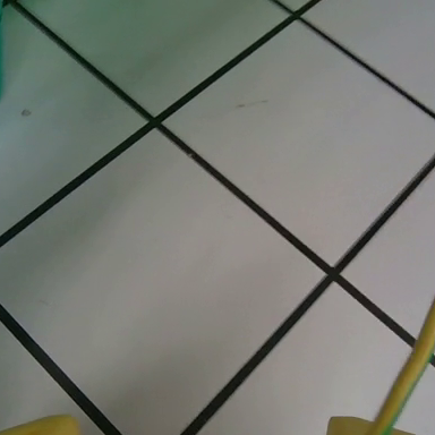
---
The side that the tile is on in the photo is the right.
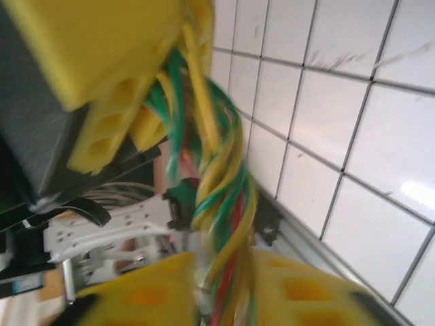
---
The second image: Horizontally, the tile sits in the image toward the right.
